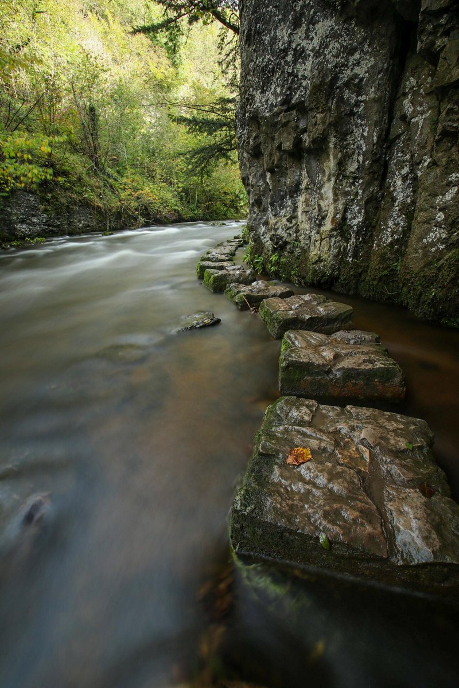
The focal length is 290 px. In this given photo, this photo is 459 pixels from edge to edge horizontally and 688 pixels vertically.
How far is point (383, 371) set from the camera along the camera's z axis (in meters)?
2.24

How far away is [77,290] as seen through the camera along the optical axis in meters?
5.80

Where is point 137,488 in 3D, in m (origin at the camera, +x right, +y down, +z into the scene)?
(-0.56, 0.89, 1.81)

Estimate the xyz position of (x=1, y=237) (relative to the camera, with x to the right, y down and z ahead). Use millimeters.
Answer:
(-6730, -3158, 8695)

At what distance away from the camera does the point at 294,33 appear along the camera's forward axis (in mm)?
4078

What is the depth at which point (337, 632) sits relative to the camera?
3.86 feet

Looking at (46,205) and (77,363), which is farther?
(46,205)

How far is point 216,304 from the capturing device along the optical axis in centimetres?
467

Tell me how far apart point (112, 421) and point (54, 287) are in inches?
190

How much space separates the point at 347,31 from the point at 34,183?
9182 mm

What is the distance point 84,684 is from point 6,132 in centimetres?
856

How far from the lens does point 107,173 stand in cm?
1289

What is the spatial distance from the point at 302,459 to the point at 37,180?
988cm

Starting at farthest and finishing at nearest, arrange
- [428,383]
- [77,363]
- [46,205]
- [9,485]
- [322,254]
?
[46,205] → [322,254] → [77,363] → [428,383] → [9,485]

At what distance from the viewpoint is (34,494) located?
5.78 feet

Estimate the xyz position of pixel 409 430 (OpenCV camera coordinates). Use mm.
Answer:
(1058, 508, 1733)

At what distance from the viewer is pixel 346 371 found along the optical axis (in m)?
2.28

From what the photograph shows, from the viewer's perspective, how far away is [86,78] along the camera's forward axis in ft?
34.6

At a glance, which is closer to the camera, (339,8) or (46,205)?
(339,8)

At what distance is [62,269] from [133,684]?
780cm

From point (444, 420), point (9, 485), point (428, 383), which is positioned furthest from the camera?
point (428, 383)

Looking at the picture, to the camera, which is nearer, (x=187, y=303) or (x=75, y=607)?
(x=75, y=607)

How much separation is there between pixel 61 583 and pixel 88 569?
0.40 feet
